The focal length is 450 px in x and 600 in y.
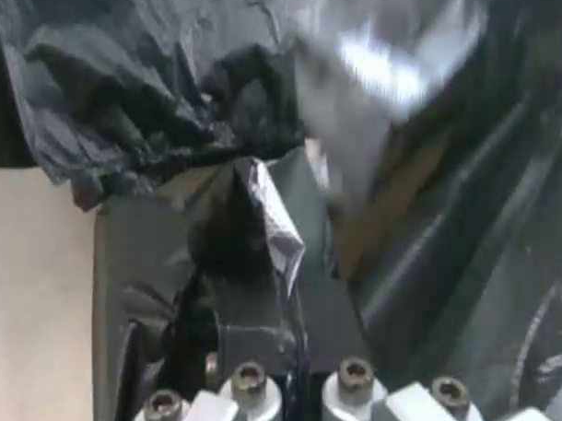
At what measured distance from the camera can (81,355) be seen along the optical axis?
0.35 m

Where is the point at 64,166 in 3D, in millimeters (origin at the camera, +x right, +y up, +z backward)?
(-140, 22, -278)

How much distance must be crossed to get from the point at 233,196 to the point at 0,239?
0.25 meters

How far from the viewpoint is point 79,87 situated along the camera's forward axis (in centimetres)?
28.1

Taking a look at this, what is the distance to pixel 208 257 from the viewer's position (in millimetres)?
145

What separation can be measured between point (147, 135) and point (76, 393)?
0.564 ft

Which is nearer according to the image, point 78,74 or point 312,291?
point 312,291

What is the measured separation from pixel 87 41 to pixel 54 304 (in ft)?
0.52

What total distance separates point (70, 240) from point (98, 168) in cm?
7.3

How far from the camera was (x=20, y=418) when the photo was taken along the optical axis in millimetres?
322

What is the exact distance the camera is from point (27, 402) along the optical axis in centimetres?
32.5

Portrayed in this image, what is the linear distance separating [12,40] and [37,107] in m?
0.03

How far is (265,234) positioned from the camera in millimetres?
137

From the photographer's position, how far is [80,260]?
35.0cm

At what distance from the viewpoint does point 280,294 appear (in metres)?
0.13

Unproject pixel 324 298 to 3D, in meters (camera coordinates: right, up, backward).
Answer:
(0.012, -0.018, -0.126)

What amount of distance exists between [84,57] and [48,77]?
25 millimetres

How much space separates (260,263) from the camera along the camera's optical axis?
136mm

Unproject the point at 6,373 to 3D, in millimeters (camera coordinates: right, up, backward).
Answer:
(-204, -91, -314)
